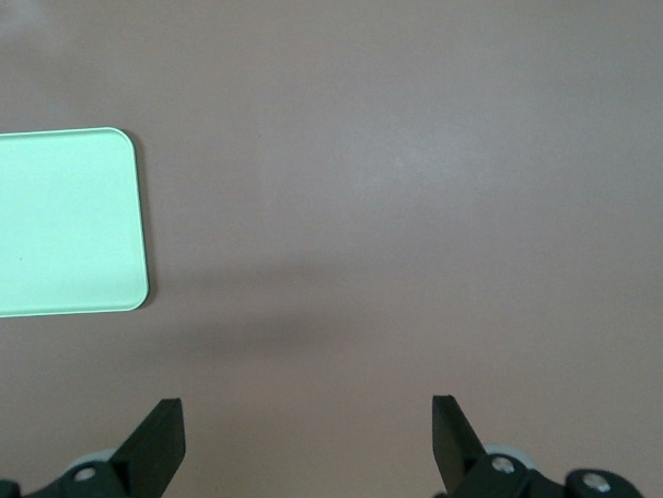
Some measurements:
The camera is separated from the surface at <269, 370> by 25.1 inches.
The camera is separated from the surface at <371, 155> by 23.6 inches.
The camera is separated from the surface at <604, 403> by 24.6 inches.
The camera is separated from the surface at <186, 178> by 24.0 inches.
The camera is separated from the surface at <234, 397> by 25.3 inches.
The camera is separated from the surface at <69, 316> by 25.1 inches.
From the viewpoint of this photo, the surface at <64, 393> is 25.7 inches away.
